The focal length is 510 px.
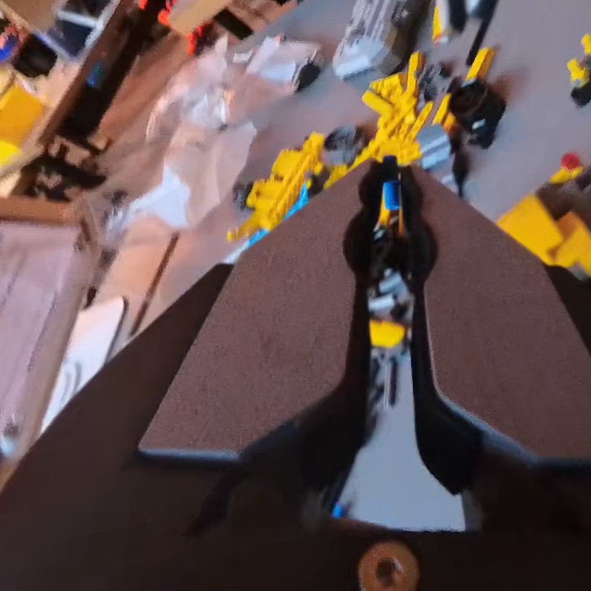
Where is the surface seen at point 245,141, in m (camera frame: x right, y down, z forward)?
(-0.046, -0.162, 0.527)

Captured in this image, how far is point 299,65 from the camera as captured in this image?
1.641ft

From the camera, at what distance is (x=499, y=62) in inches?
11.97

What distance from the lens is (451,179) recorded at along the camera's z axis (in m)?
0.284

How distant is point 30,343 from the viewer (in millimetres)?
534

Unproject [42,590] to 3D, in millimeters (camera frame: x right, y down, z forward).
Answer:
(-24, 28, 63)

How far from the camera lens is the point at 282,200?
41.9 centimetres

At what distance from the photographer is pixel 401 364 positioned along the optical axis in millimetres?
285

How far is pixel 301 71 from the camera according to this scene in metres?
0.491

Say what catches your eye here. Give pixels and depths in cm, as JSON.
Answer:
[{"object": "tiny blue peg", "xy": [390, 193], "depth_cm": 12.7}, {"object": "grey blocky controller", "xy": [378, 29], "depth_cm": 37.7}]

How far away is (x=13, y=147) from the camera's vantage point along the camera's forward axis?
1887 millimetres
